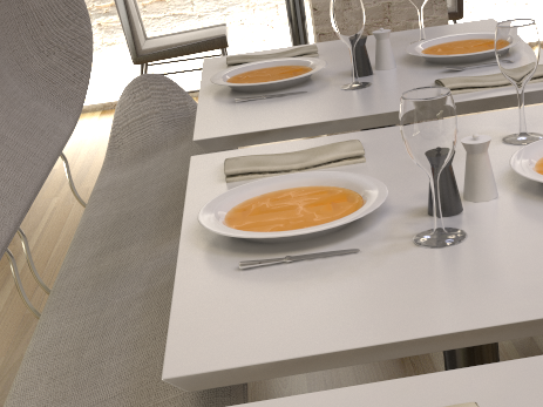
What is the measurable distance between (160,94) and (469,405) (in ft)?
8.63

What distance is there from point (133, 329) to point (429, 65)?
1141mm

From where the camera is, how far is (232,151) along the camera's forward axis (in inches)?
87.5

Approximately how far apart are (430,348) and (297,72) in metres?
1.62

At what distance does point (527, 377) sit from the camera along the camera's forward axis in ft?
3.76

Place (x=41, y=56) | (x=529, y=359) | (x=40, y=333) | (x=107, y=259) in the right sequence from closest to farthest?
(x=529, y=359) → (x=40, y=333) → (x=107, y=259) → (x=41, y=56)

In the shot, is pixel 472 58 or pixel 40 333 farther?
pixel 472 58

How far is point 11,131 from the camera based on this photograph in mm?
2913

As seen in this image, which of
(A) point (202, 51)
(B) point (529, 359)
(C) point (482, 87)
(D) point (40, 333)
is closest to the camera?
(B) point (529, 359)

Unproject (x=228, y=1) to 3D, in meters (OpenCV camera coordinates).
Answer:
(-0.25, -1.20, 6.26)

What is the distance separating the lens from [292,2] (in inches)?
219

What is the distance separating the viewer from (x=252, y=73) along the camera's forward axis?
2895 millimetres

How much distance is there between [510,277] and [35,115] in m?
2.07

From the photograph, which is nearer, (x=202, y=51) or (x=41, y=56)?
(x=41, y=56)

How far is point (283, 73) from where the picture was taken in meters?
2.84

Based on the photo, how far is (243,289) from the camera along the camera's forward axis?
4.95ft

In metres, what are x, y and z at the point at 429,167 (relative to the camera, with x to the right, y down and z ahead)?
(0.23, -0.05, 1.52)

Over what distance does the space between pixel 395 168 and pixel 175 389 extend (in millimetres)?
576

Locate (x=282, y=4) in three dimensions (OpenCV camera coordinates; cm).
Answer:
(7, -120, 627)

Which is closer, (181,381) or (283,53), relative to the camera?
(181,381)

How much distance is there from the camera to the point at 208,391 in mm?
1743

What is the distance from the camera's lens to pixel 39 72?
3.40 meters

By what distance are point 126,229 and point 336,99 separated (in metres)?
0.68
